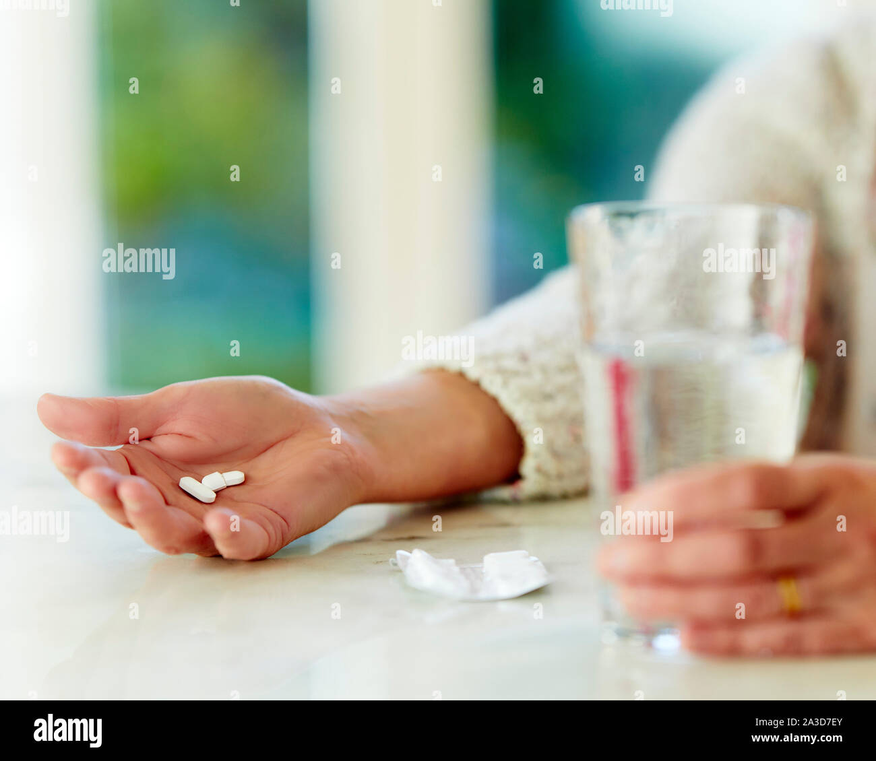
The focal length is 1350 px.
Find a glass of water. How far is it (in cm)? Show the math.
Location: (686, 345)
Edges: (627, 636), (715, 205)
Size in the image = √((715 - 627)² + (636 - 205)²) = 440 px
True size ≈ 14.6 cm
Depth = focal length × true size / size in the image = 1350 × 14.6 / 440 = 44.8 cm
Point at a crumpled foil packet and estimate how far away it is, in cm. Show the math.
Location: (474, 575)
Edges: (390, 561), (549, 577)
Size in the image = √((549 - 390)² + (577 - 561)²) = 160 px
True size ≈ 6.2 cm
Depth = focal length × true size / size in the image = 1350 × 6.2 / 160 = 52.3 cm
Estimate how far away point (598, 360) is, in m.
0.458
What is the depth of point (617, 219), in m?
0.451
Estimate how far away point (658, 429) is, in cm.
44.4
